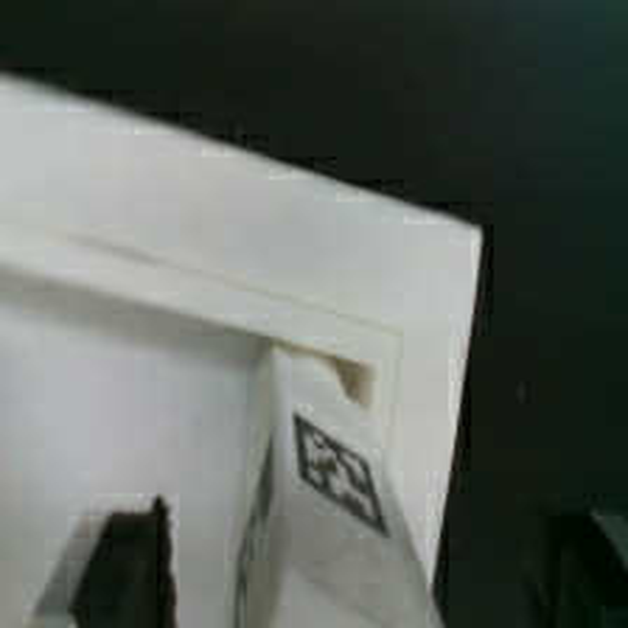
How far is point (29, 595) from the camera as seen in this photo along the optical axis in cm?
13.6

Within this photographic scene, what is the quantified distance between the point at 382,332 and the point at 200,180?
0.189 ft

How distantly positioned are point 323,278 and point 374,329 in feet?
0.057

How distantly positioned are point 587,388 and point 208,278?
0.146m

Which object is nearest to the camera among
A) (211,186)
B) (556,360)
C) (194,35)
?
(211,186)

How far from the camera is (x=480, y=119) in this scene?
0.157 m

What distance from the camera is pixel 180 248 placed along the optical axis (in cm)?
12.3

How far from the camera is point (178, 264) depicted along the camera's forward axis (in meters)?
0.124

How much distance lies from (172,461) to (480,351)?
0.377 ft

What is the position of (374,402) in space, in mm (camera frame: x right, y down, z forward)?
(17, 16, 134)

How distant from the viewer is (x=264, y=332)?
128mm

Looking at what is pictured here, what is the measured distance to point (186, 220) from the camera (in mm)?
123

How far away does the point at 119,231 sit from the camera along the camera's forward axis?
0.398 ft

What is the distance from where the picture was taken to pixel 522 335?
168mm

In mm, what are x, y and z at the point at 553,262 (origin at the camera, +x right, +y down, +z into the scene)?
(88, -10, 166)

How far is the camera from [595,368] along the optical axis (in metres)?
0.173

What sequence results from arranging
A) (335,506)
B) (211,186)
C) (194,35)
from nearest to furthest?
(335,506)
(211,186)
(194,35)

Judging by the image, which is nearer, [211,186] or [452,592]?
[211,186]

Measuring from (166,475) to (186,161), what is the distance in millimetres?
68

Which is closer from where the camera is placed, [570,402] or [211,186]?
[211,186]

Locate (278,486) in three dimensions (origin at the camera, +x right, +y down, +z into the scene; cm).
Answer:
(-0.7, 1.8, 8.2)

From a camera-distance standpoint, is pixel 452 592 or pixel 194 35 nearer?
pixel 194 35

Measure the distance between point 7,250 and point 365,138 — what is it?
0.109m
